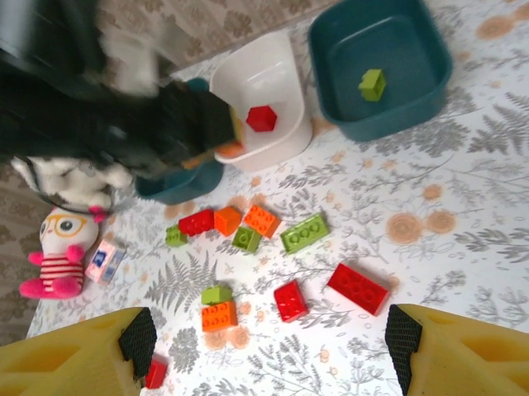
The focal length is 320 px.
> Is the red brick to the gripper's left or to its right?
right
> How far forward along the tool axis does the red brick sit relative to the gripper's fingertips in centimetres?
roughly 21.7cm
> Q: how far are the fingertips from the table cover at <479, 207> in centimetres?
roughly 35.4cm
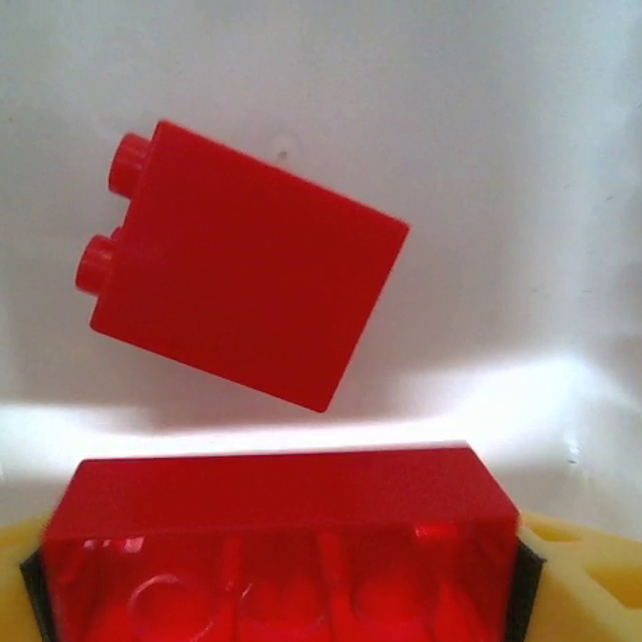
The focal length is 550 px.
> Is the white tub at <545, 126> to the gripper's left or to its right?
right
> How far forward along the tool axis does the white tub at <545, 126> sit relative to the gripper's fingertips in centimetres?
roughly 4.4cm
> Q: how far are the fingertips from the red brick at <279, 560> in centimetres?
roughly 2.3cm
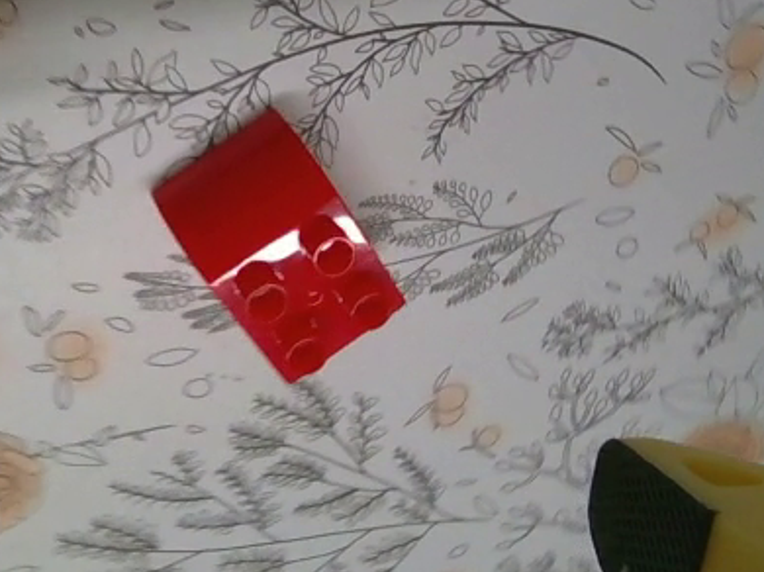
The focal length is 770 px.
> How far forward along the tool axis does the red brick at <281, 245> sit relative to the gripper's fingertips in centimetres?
roughly 6.2cm
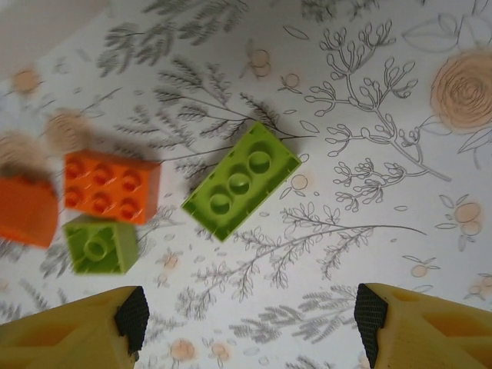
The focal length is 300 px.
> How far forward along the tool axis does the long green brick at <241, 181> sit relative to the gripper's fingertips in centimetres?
roughly 7.9cm
